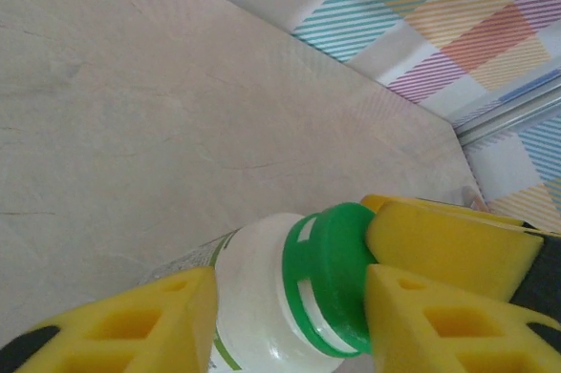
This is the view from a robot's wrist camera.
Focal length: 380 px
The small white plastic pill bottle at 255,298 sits 14 millimeters from the gripper's fingertips.
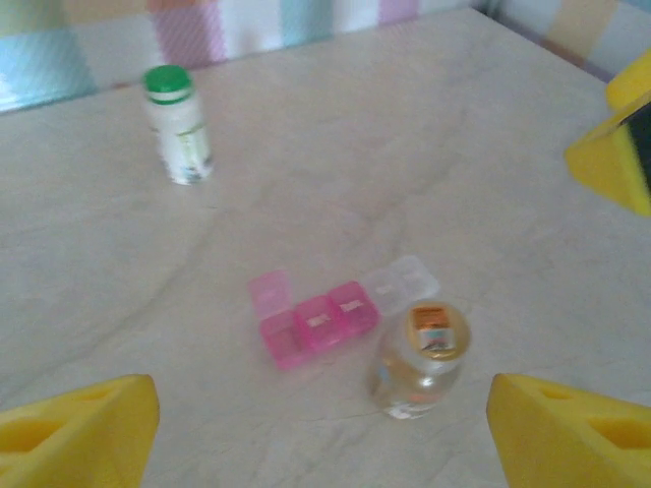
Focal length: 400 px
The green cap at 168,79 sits 328 millimeters from the gripper's fingertips.
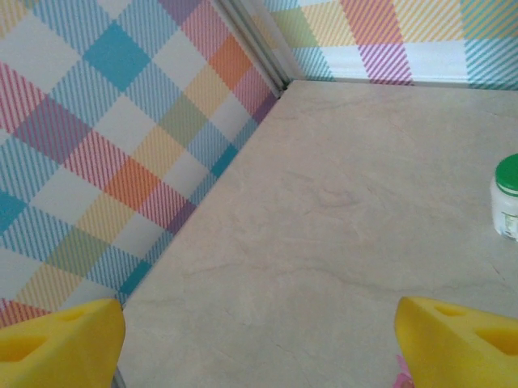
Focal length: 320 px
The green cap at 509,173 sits 306 millimeters from the gripper's fingertips.
